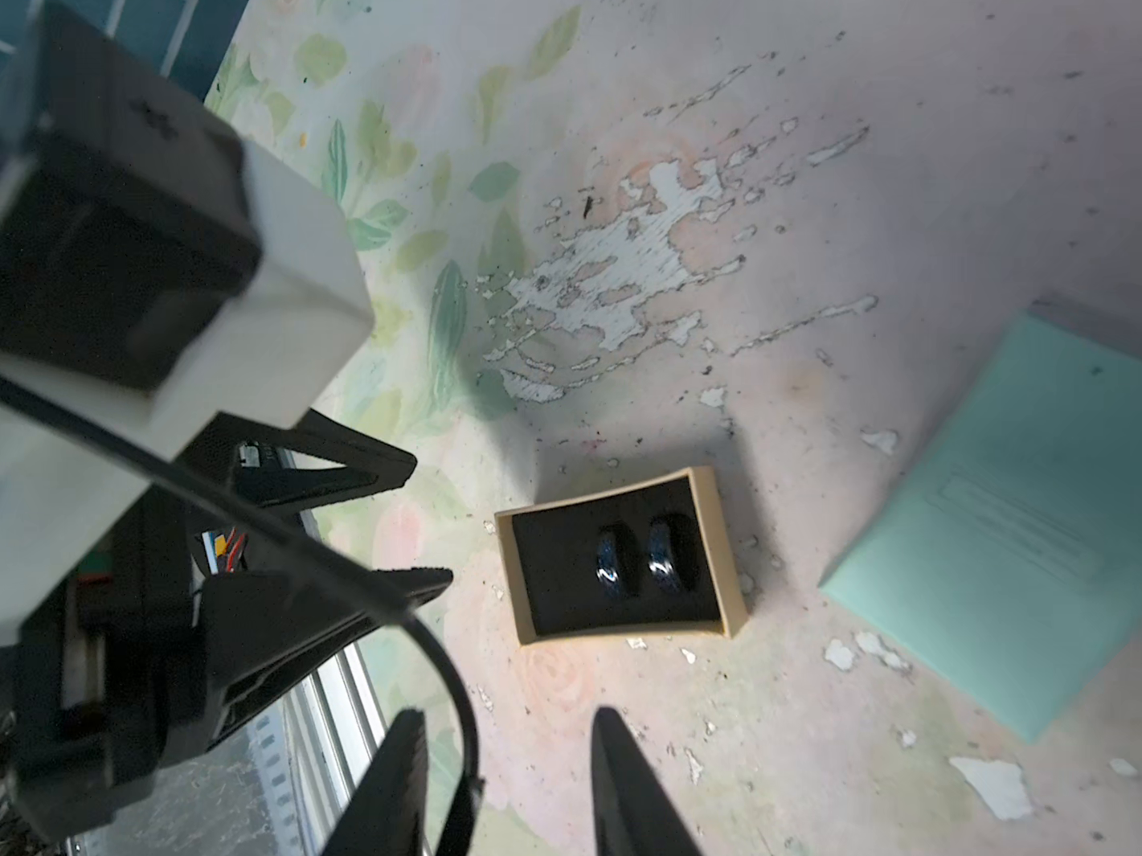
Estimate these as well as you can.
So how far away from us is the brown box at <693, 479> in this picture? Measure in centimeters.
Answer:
17.0cm
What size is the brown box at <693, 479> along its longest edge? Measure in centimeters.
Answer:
8.2cm
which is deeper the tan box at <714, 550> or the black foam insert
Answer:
the black foam insert
